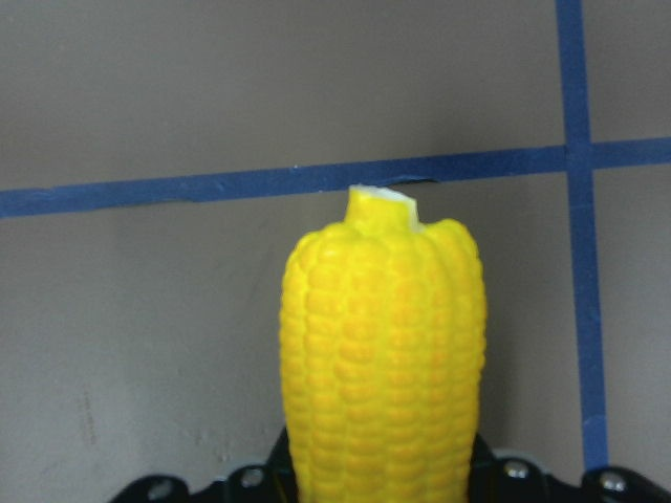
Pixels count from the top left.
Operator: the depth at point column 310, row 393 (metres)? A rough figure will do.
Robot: Along the camera's viewing axis, point column 310, row 393 is 0.12 m out.
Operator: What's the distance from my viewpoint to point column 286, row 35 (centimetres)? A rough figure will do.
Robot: In camera coordinates, point column 286, row 35 has a depth of 20 cm.
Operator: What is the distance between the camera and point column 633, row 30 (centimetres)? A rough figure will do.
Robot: In this image, the depth of point column 633, row 30 is roughly 20 cm.
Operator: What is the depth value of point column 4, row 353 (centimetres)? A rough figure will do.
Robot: In camera coordinates, point column 4, row 353 has a depth of 20 cm.
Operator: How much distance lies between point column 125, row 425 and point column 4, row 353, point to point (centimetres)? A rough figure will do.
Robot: A straight line from point column 125, row 425 to point column 4, row 353 would be 6 cm long.
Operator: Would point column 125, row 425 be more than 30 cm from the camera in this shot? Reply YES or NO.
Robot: NO.
